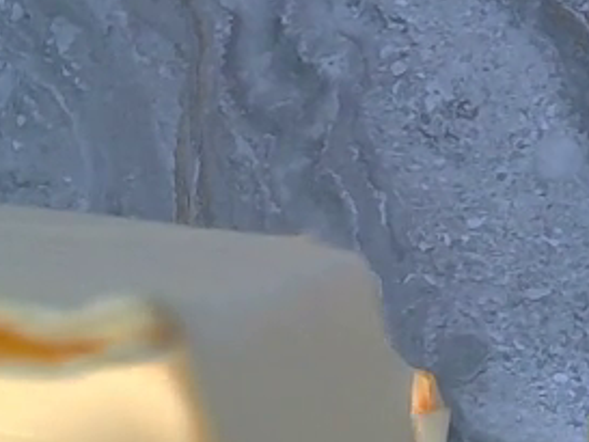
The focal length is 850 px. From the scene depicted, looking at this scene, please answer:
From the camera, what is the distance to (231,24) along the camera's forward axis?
23.1 centimetres

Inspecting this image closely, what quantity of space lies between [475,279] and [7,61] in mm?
140

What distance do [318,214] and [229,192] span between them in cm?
2.4

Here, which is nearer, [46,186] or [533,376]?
[533,376]

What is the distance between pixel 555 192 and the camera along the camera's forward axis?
0.20 metres

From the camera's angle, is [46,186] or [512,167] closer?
[512,167]

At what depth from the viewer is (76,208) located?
0.23m

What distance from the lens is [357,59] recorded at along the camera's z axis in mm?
222

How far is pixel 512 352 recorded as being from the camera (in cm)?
19.8

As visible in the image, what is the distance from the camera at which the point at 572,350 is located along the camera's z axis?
0.20m

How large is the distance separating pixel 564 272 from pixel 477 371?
3.2 centimetres

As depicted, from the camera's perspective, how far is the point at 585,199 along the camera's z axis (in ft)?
0.66

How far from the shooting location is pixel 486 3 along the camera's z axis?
0.22 meters

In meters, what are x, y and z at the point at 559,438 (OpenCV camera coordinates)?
(0.061, 0.051, 0.192)

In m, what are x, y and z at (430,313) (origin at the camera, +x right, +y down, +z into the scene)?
(0.033, 0.022, 0.205)

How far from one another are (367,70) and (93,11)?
7.9cm
